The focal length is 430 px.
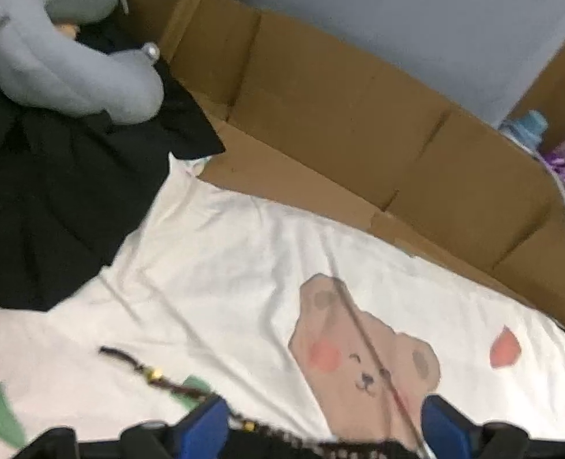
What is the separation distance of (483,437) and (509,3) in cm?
59.4

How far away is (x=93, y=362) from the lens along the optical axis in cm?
39.7

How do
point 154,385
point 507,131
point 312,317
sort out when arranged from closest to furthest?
point 154,385
point 312,317
point 507,131

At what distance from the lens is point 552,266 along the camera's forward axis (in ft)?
1.979

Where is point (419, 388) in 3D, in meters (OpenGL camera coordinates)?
(0.173, -0.200, -0.494)

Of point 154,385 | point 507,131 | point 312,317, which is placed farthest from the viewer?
point 507,131

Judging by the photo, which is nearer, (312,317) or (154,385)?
(154,385)

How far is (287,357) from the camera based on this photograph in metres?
0.469

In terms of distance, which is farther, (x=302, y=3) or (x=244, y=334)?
(x=302, y=3)

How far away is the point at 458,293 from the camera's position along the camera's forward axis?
0.616 metres

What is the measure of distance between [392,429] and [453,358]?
15.4 centimetres

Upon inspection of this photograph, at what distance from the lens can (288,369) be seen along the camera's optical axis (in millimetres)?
461

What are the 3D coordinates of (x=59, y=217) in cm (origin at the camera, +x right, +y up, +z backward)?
(-25.2, 2.1, -43.5)

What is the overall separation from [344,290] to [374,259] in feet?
0.267

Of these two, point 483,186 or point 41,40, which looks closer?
point 41,40

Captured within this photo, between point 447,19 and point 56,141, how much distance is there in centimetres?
53.9

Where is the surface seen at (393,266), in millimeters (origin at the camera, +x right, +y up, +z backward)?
(162, -53, -608)

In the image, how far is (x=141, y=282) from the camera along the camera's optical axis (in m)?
0.470

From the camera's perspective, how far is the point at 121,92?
0.477 metres

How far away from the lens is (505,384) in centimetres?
53.4

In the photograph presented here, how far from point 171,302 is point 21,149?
269mm

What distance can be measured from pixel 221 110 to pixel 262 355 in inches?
17.88

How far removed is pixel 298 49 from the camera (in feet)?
2.035
